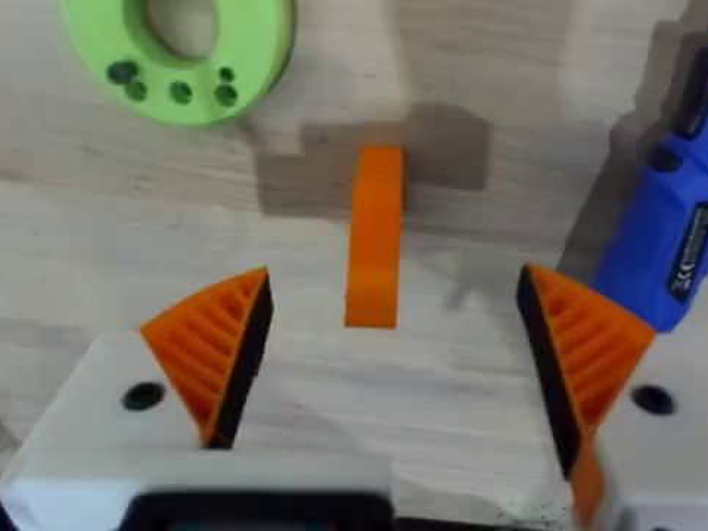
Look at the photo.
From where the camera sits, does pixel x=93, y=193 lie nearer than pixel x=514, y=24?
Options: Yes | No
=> No
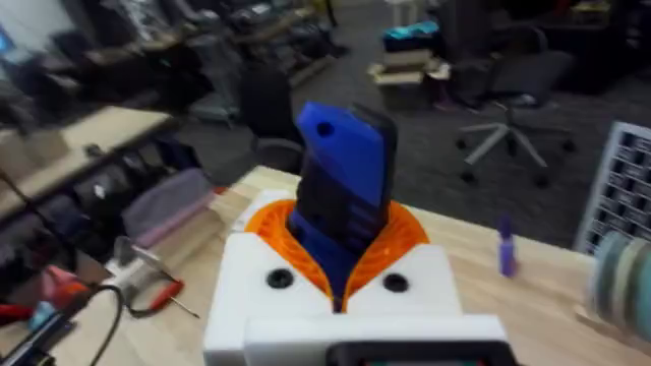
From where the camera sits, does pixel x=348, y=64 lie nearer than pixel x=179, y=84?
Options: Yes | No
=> No
